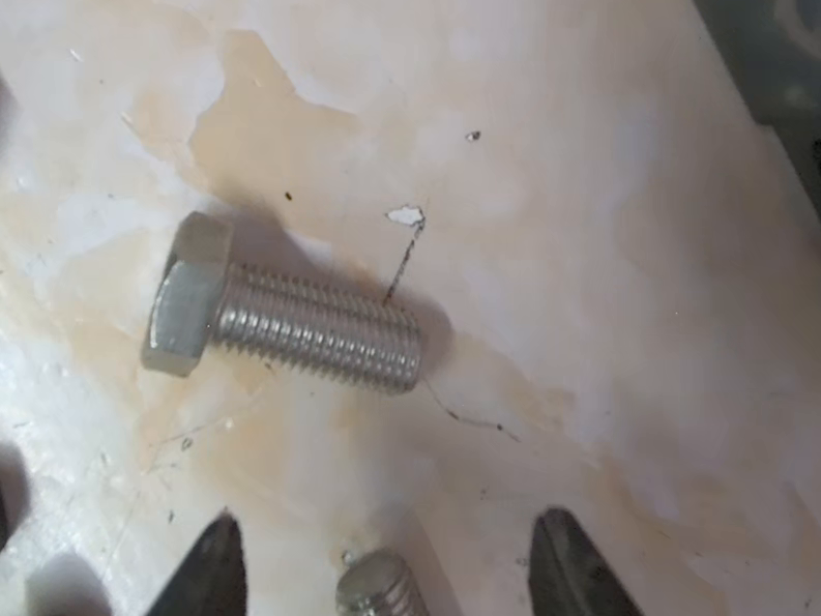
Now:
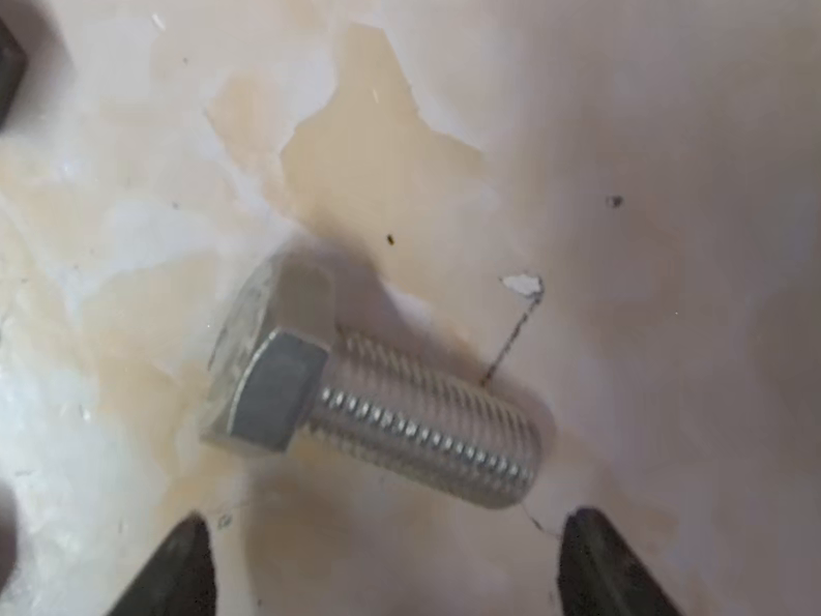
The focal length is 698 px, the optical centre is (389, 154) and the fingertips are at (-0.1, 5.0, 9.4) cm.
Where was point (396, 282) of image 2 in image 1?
[299, 229]
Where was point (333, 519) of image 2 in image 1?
[277, 431]
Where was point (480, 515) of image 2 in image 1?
[388, 403]
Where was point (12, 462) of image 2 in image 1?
[11, 417]
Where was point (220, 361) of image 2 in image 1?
[153, 309]
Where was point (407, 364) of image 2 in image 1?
[306, 290]
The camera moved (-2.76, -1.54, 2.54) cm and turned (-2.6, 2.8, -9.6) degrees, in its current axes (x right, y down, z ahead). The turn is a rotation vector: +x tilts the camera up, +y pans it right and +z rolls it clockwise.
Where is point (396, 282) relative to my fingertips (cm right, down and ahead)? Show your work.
Same point in image 1: (299, 229)
Lens distortion: small
With the camera's turn undone = (299, 229) rotated by (2.6, -2.8, 9.6) degrees = (256, 179)
Disparity in x = 256 - 396 = -140 px
Pixels from centre = 256 - 389 = -133 px
Depth = (focal length · move right - pixels from centre · move ahead) / disparity = (698 · (-2.76) - (-133) · 2.54) / (-140) = (-1926.48 - (-337.82)) / (-140) = -1588.66 / (-140) = 11.3 cm
Right of the camera ≈ 0.1 cm
Down from the camera ≈ 1.9 cm
Offset = (right, down, depth) - fingertips = (0.1, 1.9, 11.3) - (-0.1, 5.0, 9.4) = (0.2, -3.1, 1.9) cm
Is that point where the fingertips would close? no
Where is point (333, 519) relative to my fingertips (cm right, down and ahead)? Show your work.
Same point in image 1: (277, 431)
Lens distortion: small
With the camera's turn undone = (277, 431) rotated by (2.6, -2.8, 9.6) degrees = (202, 373)
Disparity in y = 373 - 519 = -146 px
Pixels from centre = 373 - 154 = 219 px
Depth = (focal length · move down - pixels from centre · move ahead) / disparity = (698 · (-1.54) - 219 · 2.54) / (-146) = (-1074.92 - 556.26) / (-146) = -1631.18 / (-146) = 11.2 cm
Right of the camera ≈ -0.9 cm
Down from the camera ≈ 5.5 cm
Offset = (right, down, depth) - fingertips = (-0.9, 5.5, 11.2) - (-0.1, 5.0, 9.4) = (-0.8, 0.5, 1.8) cm
Is that point where the fingertips would close? maybe
